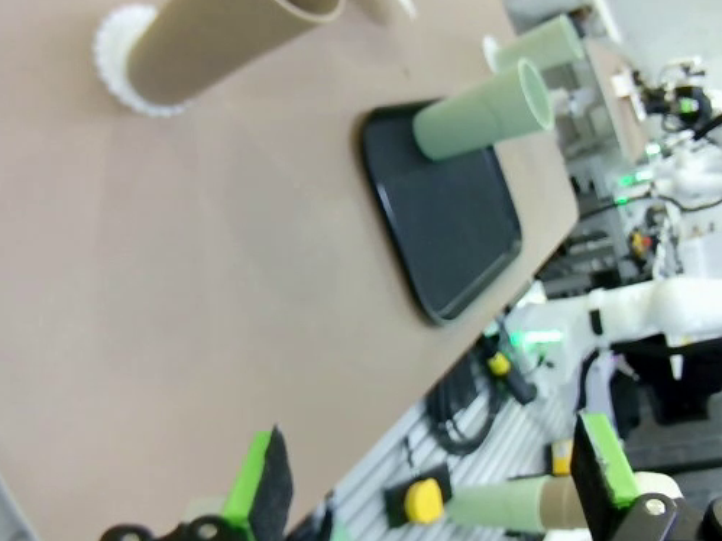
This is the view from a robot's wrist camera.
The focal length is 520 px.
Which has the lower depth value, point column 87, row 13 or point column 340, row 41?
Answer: Point column 87, row 13
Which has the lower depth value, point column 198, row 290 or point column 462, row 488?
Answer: Point column 198, row 290
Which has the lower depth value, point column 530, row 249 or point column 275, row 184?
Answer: Point column 275, row 184
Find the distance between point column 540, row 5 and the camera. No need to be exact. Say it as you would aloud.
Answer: Three hundred fifty-eight centimetres
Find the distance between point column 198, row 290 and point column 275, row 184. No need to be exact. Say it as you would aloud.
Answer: Fourteen centimetres
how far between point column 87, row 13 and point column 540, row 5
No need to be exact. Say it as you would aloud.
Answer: Four hundred six centimetres
